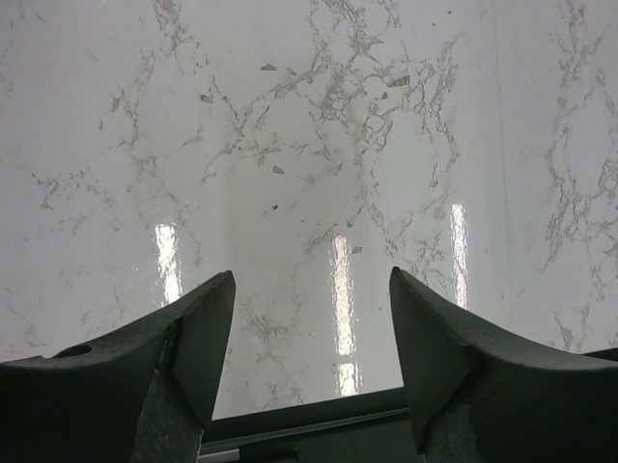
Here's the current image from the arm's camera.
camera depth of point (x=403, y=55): 14.4 inches.
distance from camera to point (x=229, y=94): 13.0 inches.
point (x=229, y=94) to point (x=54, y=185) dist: 6.3 inches.
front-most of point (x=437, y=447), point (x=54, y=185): Point (x=437, y=447).
